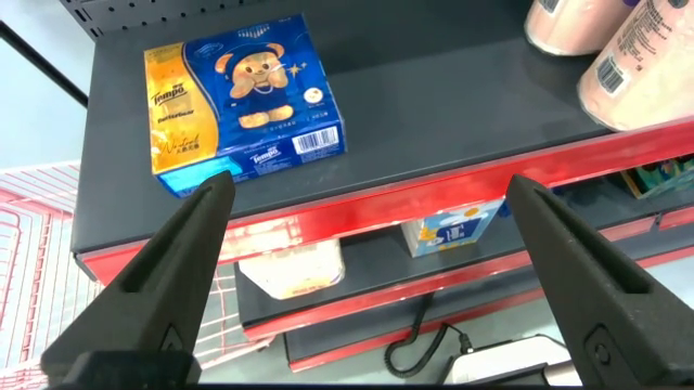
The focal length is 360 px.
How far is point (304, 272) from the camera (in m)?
0.611
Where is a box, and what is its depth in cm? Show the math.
Location: (246, 120)
Edge pixels: (150, 126), (327, 82)
Size in pixels = √((327 − 150)² + (126 − 82)²) = 182 px
Real size ≈ 15.4 cm
Depth = focal length × real size / size in pixels = 360 × 15.4 / 182 = 30.5 cm
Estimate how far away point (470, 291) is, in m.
1.071
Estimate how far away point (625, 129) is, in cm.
32.7
